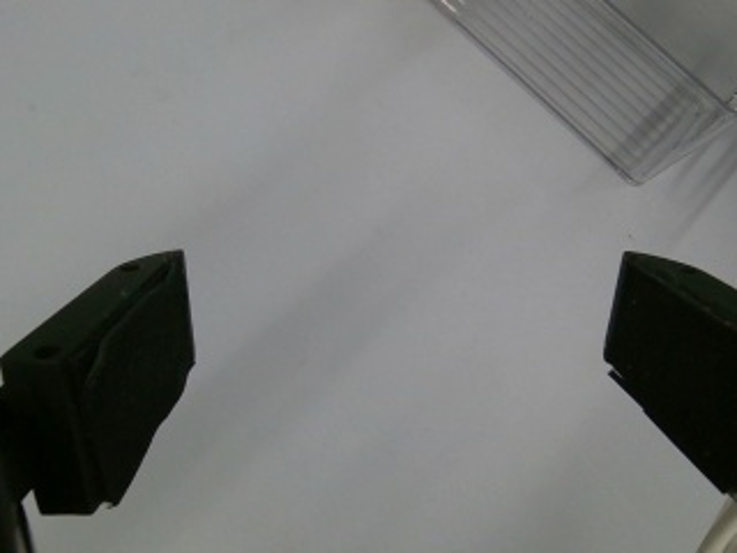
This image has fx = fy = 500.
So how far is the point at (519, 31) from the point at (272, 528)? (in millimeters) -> about 322 mm
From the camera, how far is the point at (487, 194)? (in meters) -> about 0.284 m
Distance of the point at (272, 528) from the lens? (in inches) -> about 8.4 in
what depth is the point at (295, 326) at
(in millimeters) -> about 243 mm
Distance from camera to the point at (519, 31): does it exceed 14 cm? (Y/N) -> Y
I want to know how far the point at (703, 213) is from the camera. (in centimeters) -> about 30.7 cm
